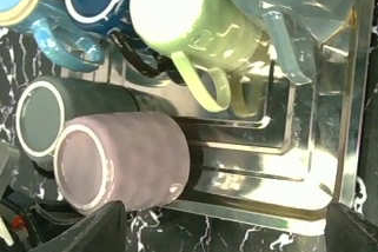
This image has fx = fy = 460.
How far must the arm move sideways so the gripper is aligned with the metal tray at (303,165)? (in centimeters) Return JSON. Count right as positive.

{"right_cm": 6.4}

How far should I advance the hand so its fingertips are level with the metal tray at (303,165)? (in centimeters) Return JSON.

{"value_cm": 16.2}

